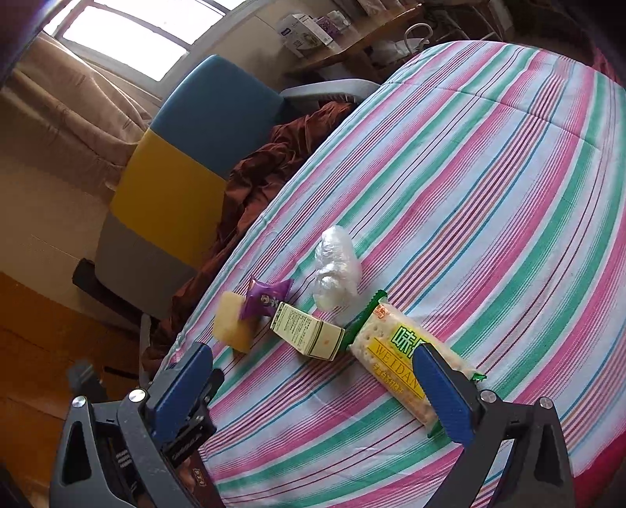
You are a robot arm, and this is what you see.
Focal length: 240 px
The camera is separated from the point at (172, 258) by 869 mm.
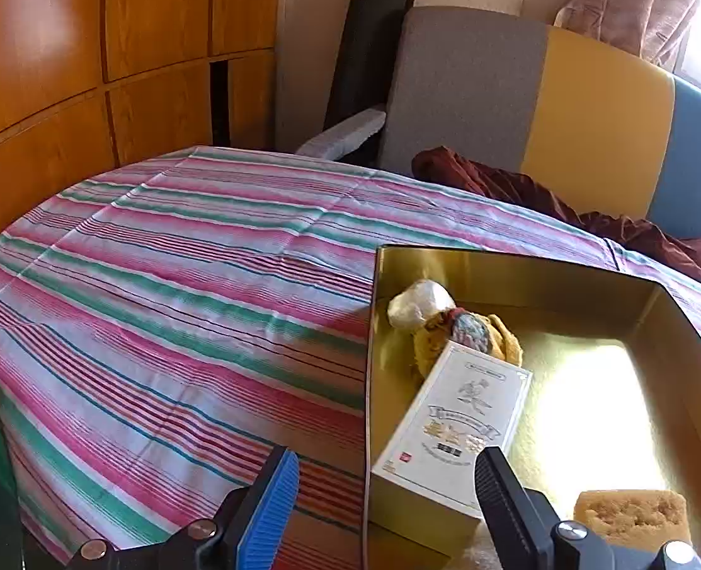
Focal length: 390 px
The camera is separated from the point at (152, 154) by 849 mm.
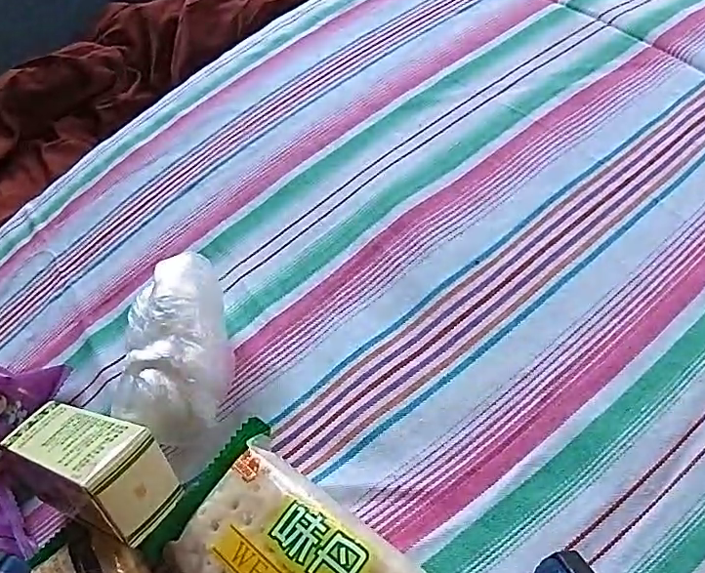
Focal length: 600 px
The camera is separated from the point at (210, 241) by 283 mm.
